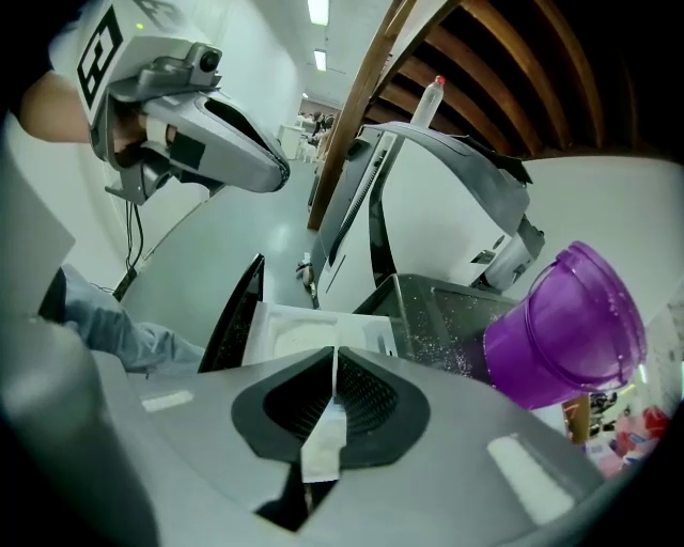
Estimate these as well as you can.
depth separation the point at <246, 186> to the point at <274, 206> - 168.0 cm
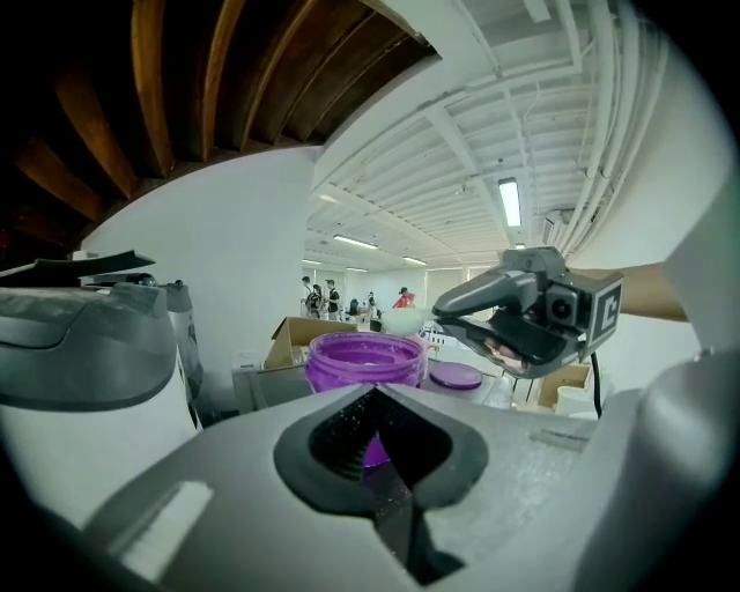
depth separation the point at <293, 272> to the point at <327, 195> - 68.0 cm
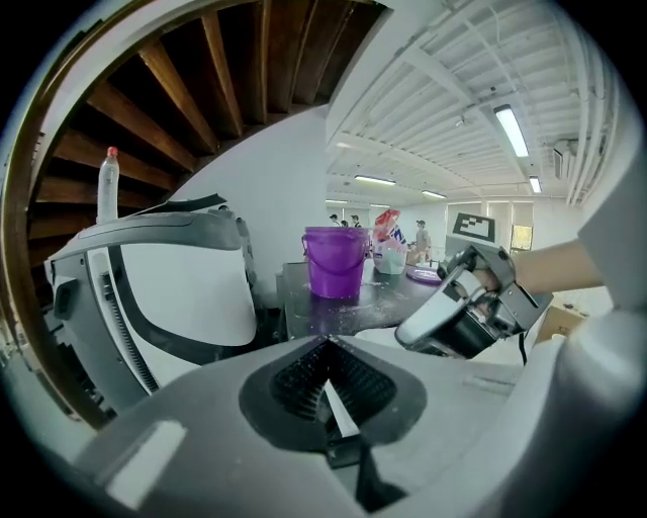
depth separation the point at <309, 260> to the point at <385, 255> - 18.7 cm
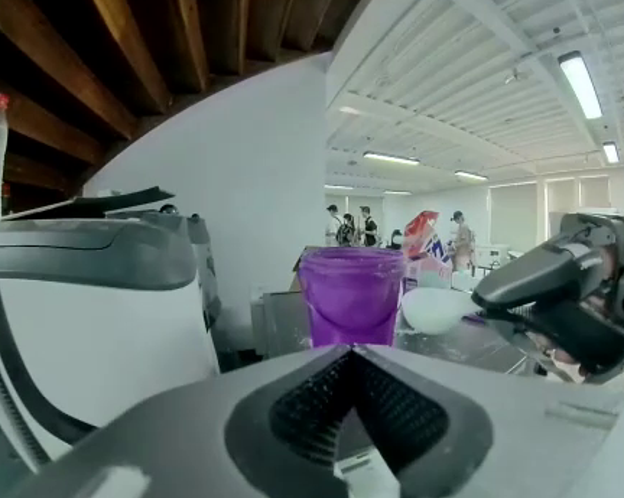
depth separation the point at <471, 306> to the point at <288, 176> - 142.4 cm
